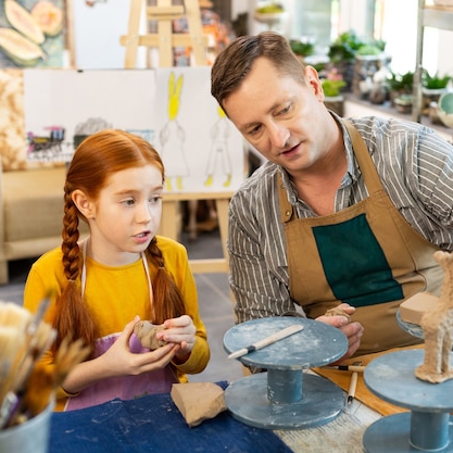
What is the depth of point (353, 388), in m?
1.55
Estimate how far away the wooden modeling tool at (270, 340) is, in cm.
139.7
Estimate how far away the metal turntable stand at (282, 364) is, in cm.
142.0
